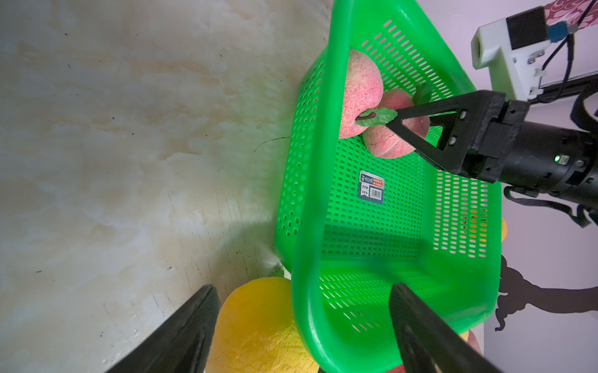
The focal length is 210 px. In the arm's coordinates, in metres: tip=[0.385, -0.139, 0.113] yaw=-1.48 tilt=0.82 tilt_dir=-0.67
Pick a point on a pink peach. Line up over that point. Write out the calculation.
Pink peach: pixel (388, 141)
Going straight down, the gripper lands at: (289, 290)
Gap right in the image ≈ 0.156 m
Gap up in the image ≈ 0.102 m
Image right, in the arm's axes = (cos(yaw), sin(yaw)) = (cos(-1.48), sin(-1.48)) = (0.091, -0.996)
Image up, in the arm's axes = (-sin(yaw), cos(yaw)) = (0.996, 0.091)
Move = gap right × image right + gap up × image up = 0.156 × (0.091, -0.996) + 0.102 × (0.996, 0.091) = (0.116, -0.146) m
Goal = tip + move = (0.385, -0.139) + (0.116, -0.146) = (0.501, -0.285) m
Distance to move = √(0.116² + (-0.146)²) = 0.186 m
Lined up before moving (within 0.02 m)? 0.186 ≥ 0.02, so no
